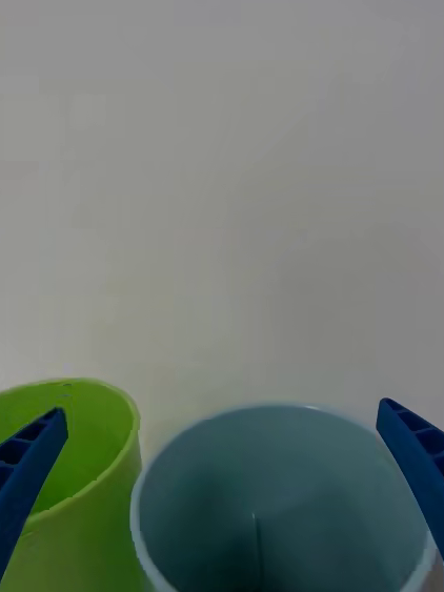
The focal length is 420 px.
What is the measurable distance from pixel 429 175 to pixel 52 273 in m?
0.450

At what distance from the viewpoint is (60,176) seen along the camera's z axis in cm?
46.4

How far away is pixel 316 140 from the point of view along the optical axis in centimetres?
28.6

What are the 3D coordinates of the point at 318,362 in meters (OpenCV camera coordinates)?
(0.078, 0.054, 0.336)

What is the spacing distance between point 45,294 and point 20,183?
148 mm

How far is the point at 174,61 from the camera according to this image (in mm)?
334

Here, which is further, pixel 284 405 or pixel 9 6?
pixel 9 6

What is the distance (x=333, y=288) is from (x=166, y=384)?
23.3 centimetres

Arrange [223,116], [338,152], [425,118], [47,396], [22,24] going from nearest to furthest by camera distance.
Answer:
[425,118], [338,152], [223,116], [47,396], [22,24]

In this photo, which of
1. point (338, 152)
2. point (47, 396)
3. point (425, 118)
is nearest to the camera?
point (425, 118)

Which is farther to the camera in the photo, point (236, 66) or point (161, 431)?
point (161, 431)

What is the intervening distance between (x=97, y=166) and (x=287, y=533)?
0.383 m

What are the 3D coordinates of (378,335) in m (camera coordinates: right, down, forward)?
(0.113, 0.029, 0.299)

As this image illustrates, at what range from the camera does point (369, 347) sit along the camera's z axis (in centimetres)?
30.6

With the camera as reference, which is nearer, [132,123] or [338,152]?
[338,152]

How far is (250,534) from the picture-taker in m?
0.331

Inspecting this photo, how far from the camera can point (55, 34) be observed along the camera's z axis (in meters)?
0.403

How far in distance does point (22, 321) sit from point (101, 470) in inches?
13.37

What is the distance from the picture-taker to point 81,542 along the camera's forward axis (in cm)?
25.0

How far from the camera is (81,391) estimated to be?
1.198 feet

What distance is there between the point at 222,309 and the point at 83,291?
8.27 inches

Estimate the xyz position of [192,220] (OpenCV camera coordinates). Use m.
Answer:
(-0.027, -0.068, 0.371)

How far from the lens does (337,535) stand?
0.307 metres
